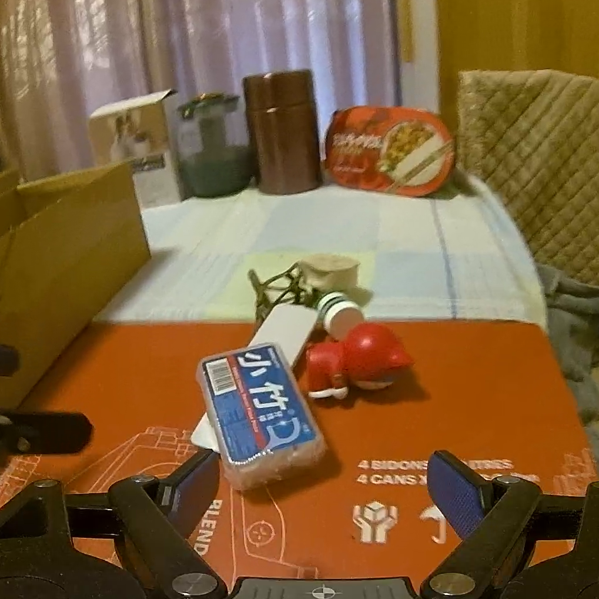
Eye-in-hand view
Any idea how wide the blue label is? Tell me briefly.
5.0 cm wide.
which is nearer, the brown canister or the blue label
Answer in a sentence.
That's the blue label.
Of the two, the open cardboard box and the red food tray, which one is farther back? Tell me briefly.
The red food tray, I'd say.
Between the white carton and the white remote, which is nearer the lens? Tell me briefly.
The white remote, by the look of it.
